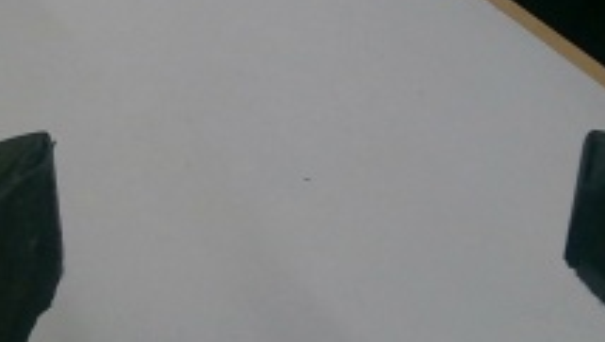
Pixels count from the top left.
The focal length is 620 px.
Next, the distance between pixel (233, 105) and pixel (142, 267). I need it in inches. Roughly 3.7 inches.
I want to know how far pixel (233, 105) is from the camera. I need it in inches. Estimated at 10.5 inches.
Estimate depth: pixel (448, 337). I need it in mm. Maybe 224 millimetres.
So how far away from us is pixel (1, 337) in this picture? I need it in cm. It's 7.2 centimetres away.
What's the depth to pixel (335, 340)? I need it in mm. About 204 millimetres.
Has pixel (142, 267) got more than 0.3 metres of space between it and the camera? no
